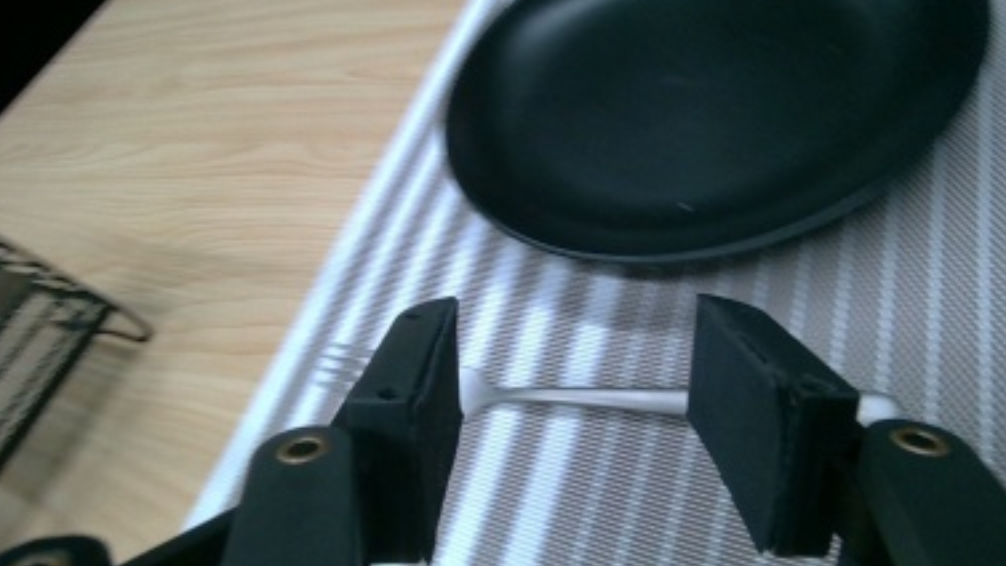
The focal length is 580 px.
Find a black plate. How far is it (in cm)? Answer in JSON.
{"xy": [687, 116], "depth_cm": 24.3}
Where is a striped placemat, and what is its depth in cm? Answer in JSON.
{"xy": [932, 295], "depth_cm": 18.1}
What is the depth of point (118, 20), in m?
0.57
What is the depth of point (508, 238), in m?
0.25
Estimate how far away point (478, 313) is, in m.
0.24
